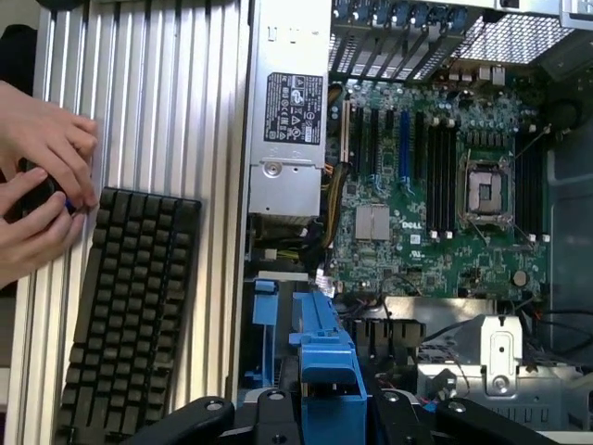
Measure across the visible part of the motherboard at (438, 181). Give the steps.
Physical size ≈ 28.4 cm
Edges: (434, 297), (443, 87)
Size in pixels = sqrt((443 - 434)^2 + (297 - 87)^2) = 210 px
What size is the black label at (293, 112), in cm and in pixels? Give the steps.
Physical size ≈ 6.4 cm
Edges: (291, 143), (296, 74)
Size in pixels = sqrt((296 - 291)^2 + (143 - 74)^2) = 69 px
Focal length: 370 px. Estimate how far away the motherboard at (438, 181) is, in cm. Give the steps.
Distance = focal length * physical size / size in pixels = 370 * 28.4 / 210 = 50.0 cm
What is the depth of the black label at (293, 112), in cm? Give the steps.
Distance = focal length * physical size / size in pixels = 370 * 6.4 / 69 = 34.3 cm
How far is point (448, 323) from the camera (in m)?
0.48
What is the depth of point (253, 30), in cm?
32.9
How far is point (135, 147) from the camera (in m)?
0.49
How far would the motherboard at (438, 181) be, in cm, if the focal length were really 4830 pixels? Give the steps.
Distance = focal length * physical size / size in pixels = 4830 * 28.4 / 210 = 653.2 cm
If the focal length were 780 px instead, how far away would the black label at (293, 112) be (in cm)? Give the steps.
Distance = focal length * physical size / size in pixels = 780 * 6.4 / 69 = 72.3 cm
